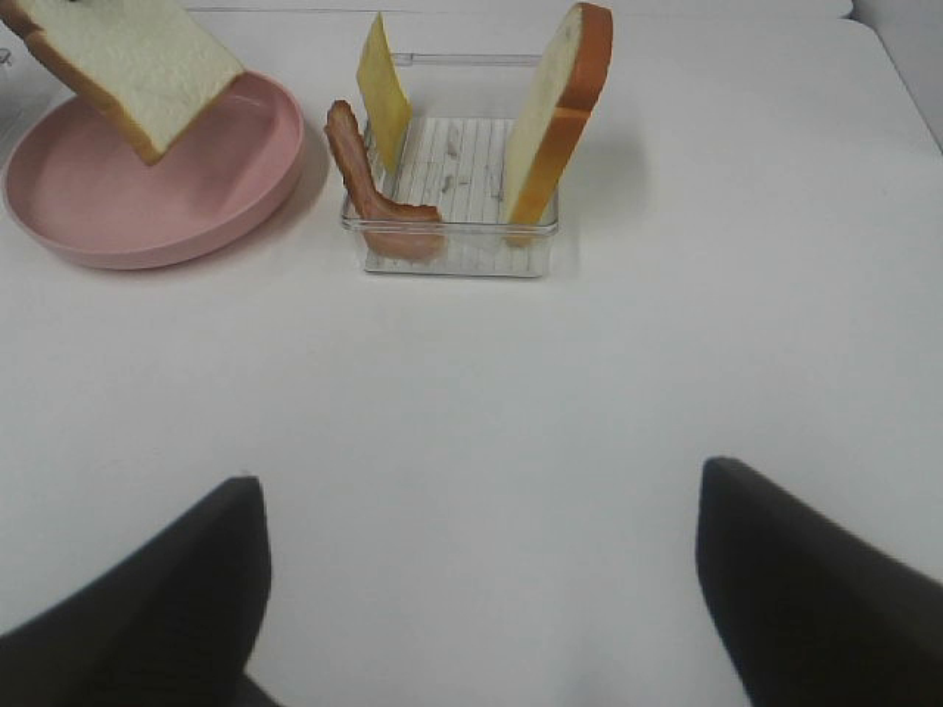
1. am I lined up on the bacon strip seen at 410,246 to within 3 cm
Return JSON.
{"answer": false}
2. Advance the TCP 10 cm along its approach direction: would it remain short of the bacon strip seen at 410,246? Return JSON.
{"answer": true}
